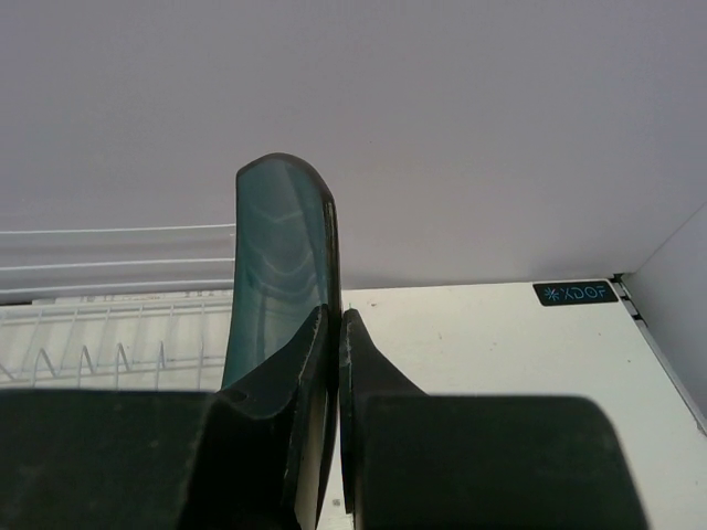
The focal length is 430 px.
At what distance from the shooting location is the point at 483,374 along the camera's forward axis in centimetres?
45.4

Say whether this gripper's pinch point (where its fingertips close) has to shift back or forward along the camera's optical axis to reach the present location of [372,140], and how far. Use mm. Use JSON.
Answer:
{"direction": "forward", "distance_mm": 210}

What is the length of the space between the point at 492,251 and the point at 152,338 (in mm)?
378

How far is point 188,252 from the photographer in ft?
1.403

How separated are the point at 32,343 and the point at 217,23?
1.143 ft

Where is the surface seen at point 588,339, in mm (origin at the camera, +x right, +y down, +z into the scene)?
(273, 79, 500)

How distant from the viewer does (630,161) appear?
415mm

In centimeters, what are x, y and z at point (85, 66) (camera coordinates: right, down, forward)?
(-17.3, -13.2, 27.6)

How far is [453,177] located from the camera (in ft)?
1.326

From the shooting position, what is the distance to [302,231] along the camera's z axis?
0.170 metres

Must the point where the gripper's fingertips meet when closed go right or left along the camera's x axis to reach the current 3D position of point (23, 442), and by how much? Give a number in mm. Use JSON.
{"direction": "left", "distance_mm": 18}

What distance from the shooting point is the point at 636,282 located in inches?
22.74

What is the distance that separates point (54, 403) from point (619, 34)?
1.296 feet

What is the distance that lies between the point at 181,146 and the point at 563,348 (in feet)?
1.454

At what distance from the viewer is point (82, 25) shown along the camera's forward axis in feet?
0.843

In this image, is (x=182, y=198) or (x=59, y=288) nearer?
(x=182, y=198)

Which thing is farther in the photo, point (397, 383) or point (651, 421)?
point (651, 421)

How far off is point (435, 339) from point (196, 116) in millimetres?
320

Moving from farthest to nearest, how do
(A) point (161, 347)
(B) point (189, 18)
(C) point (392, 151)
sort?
1. (A) point (161, 347)
2. (C) point (392, 151)
3. (B) point (189, 18)

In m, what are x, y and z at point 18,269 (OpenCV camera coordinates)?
(-0.323, -0.002, 0.411)

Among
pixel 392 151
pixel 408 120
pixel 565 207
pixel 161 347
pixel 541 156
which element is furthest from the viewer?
pixel 565 207

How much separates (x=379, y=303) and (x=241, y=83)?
0.277 metres

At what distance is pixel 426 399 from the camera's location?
0.035 metres

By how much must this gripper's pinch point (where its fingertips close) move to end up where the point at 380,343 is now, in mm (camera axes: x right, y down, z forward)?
(35, 61, 313)

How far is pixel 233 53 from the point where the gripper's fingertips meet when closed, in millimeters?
222

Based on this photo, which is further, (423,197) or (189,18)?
(423,197)

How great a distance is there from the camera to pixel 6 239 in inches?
15.10
